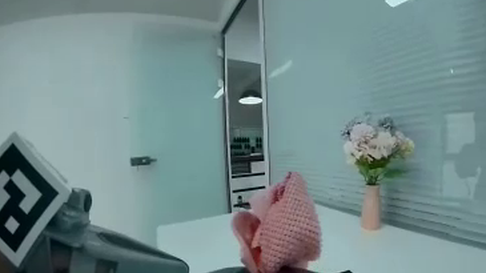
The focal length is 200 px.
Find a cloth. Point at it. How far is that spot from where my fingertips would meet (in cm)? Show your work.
Where the fingertips would meet: pixel (255, 260), depth ≈ 10.7 cm
Cloth: pixel (274, 235), depth ≈ 10.5 cm
Ahead = object depth − fingertip depth = 10.5 − 10.7 = -0.2 cm
Right of the fingertips ≈ 1.1 cm
Down from the fingertips ≈ -1.6 cm
Total distance = √(ahead² + right² + down²) = √((-0.2)² + 1.1² + (-1.6)²) = 2.0 cm
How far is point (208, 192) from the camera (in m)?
1.962
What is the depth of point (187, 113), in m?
1.855
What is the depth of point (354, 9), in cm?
57.4
